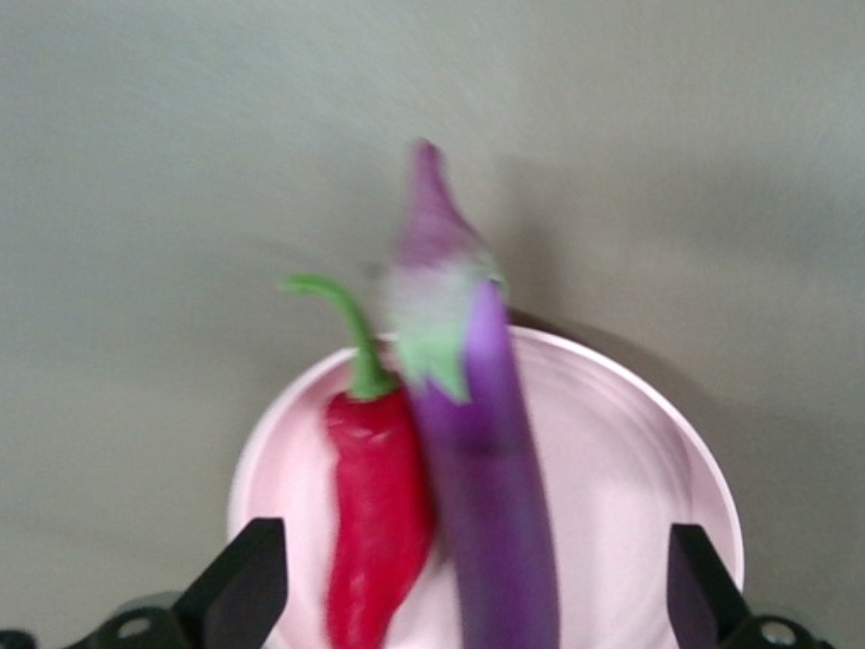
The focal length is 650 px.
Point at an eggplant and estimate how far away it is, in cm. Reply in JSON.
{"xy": [487, 510], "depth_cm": 21.0}
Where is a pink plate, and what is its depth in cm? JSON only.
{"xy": [632, 474], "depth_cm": 24.9}
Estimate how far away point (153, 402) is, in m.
0.278
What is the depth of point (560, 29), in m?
0.220
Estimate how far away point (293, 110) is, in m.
0.237
